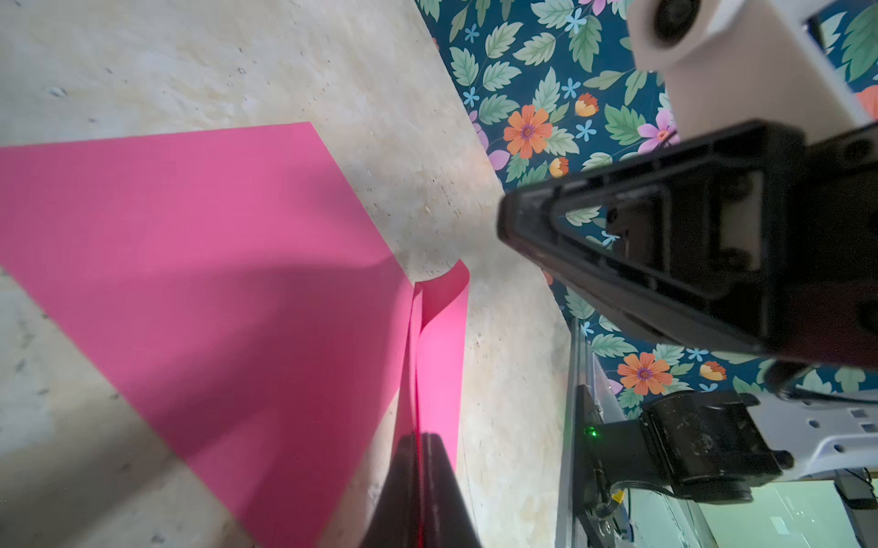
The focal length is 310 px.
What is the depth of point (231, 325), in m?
0.112
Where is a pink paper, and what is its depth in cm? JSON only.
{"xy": [199, 252], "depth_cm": 11.2}
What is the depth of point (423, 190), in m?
0.284
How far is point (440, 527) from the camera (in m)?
0.061
